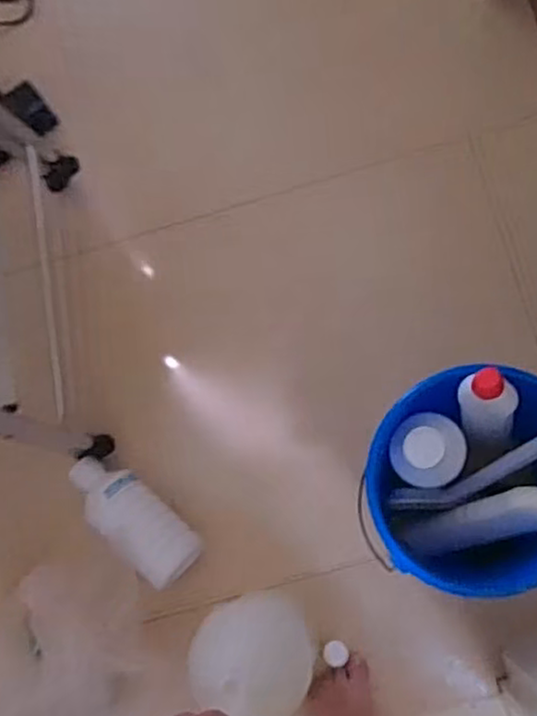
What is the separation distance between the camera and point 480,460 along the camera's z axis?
877 mm

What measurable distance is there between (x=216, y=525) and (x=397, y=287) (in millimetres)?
483

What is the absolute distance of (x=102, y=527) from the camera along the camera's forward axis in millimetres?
991

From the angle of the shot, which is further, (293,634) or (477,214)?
(477,214)

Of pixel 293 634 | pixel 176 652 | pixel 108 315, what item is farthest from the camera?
pixel 108 315

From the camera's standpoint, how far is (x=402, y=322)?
116.9cm

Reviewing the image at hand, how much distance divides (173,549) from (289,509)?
0.218 m

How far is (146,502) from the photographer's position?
3.309 ft

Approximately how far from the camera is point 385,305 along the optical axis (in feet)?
3.838

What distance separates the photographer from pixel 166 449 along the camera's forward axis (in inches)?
43.39

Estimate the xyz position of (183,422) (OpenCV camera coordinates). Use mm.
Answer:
(-135, 103, 1118)

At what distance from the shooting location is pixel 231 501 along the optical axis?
1123 millimetres

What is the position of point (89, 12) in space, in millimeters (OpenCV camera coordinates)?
(-328, -631, 1391)

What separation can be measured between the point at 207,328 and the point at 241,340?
2.31 inches

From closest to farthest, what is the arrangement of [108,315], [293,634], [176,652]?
1. [293,634]
2. [176,652]
3. [108,315]

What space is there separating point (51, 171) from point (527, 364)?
804mm

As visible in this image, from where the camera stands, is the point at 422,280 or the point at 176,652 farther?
the point at 422,280

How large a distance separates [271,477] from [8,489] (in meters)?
0.403

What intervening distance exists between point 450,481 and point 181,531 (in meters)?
0.402

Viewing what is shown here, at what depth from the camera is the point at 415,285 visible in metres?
1.160

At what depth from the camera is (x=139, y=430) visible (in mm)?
1085

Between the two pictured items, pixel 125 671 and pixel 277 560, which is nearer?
pixel 125 671

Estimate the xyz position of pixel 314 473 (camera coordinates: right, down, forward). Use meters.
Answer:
(0.076, 0.193, 1.156)
